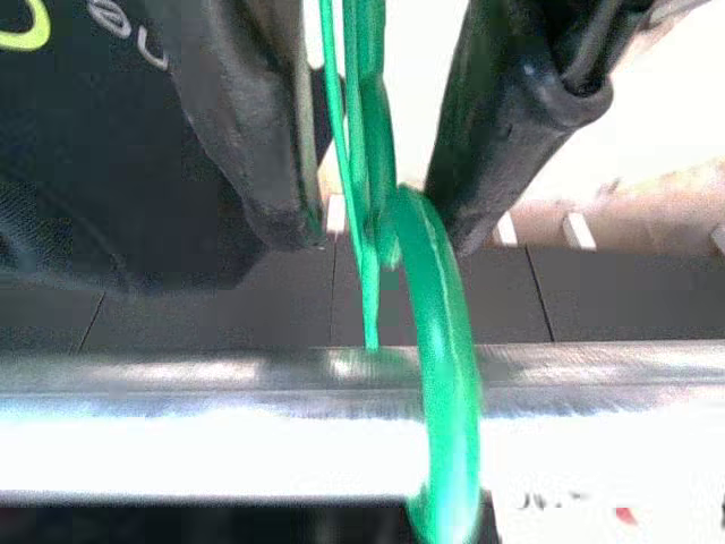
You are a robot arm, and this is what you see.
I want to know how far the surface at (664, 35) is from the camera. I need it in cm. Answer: 78.0 cm
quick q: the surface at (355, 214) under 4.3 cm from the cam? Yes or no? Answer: no
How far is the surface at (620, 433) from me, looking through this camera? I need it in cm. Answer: 8.6 cm
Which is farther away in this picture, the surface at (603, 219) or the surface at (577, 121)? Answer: the surface at (603, 219)
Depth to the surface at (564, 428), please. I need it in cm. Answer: 8.5 cm
